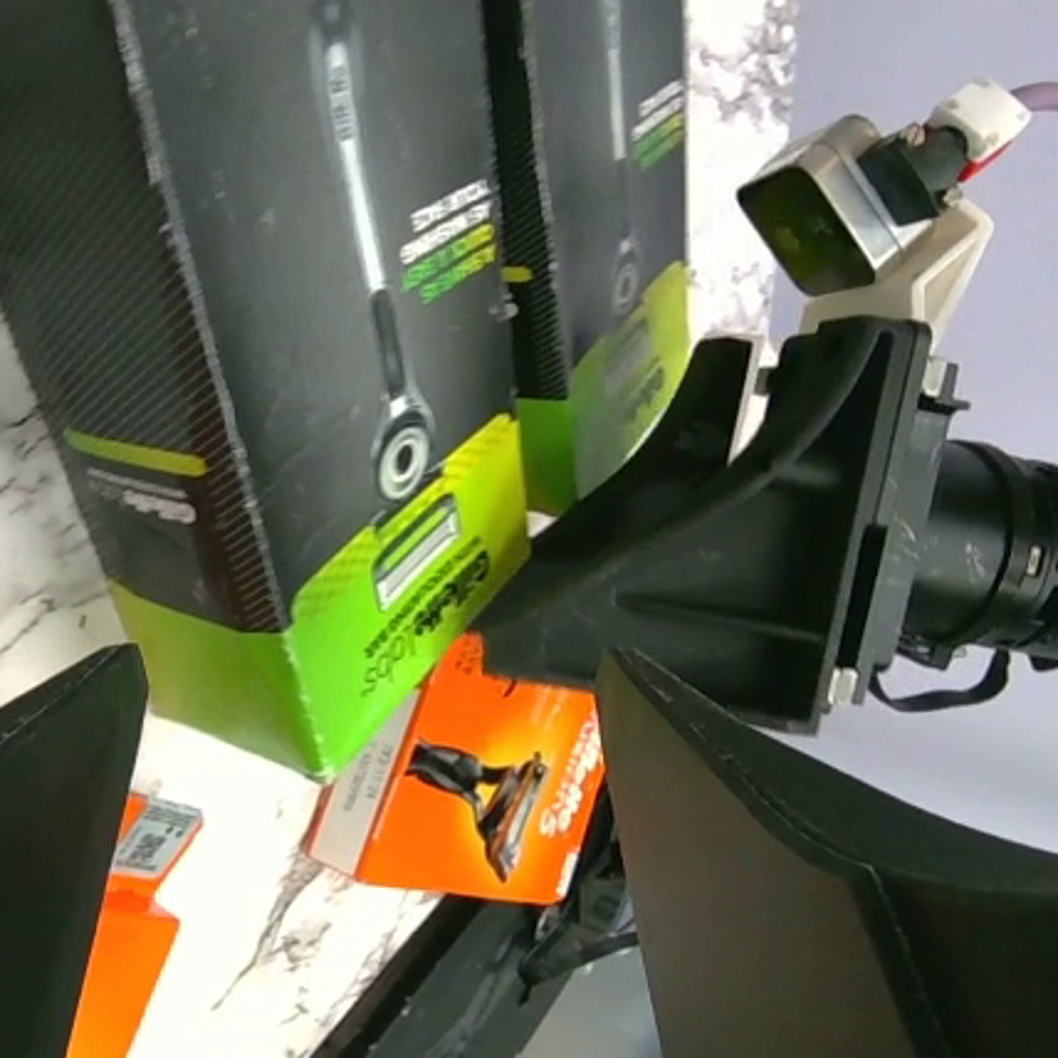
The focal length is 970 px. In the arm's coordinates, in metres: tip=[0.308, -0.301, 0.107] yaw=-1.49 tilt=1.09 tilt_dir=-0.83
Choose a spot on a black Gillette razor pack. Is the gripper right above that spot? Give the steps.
Black Gillette razor pack: at (218, 152)
Spot straight below the gripper: (12, 570)
Offset right in the picture ~ 0.008 m
Offset up in the picture ~ 0.077 m
Picture right, in the arm's axes = (cos(yaw), sin(yaw)) = (cos(-1.49), sin(-1.49)) = (0.081, -0.997)
Picture up, in the arm's axes = (-sin(yaw), cos(yaw)) = (0.997, 0.081)
Move = offset right * picture right + offset up * picture up = 0.008 * (0.081, -0.997) + 0.077 * (0.997, 0.081) = (0.077, -0.002) m
Goal = tip + move = (0.308, -0.301) + (0.077, -0.002) = (0.385, -0.303) m
Distance to move = sqrt(0.077**2 + (-0.002)**2) = 0.077 m
Lined up (within 0.02 m)? 0.077 >= 0.02, so no
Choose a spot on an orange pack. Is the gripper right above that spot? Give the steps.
Orange pack: at (470, 797)
Spot straight below the gripper: (12, 570)
Offset right in the picture ~ 0.156 m
Offset up in the picture ~ -0.126 m
Picture right, in the arm's axes = (cos(yaw), sin(yaw)) = (cos(-1.49), sin(-1.49)) = (0.081, -0.997)
Picture up, in the arm's axes = (-sin(yaw), cos(yaw)) = (0.997, 0.081)
Move = offset right * picture right + offset up * picture up = 0.156 * (0.081, -0.997) + (-0.126) * (0.997, 0.081) = (-0.113, -0.166) m
Goal = tip + move = (0.308, -0.301) + (-0.113, -0.166) = (0.195, -0.467) m
Distance to move = sqrt((-0.113)**2 + (-0.166)**2) = 0.201 m
Lined up (within 0.02 m)? 0.201 >= 0.02, so no
